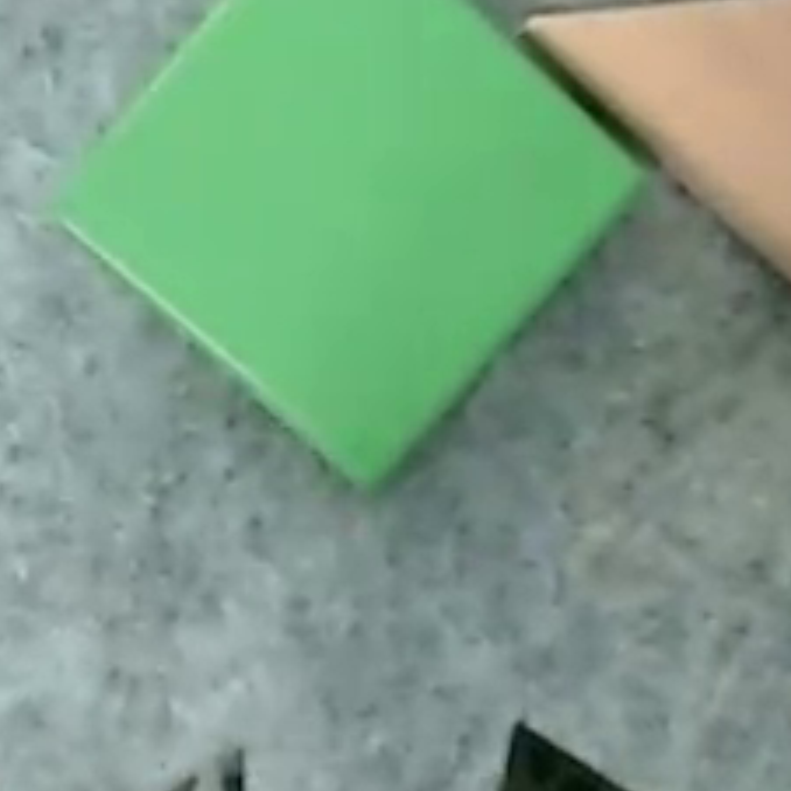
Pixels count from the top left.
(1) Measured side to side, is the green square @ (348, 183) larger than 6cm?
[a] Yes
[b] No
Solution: b
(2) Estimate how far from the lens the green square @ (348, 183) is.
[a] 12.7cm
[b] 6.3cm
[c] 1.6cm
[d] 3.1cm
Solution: a
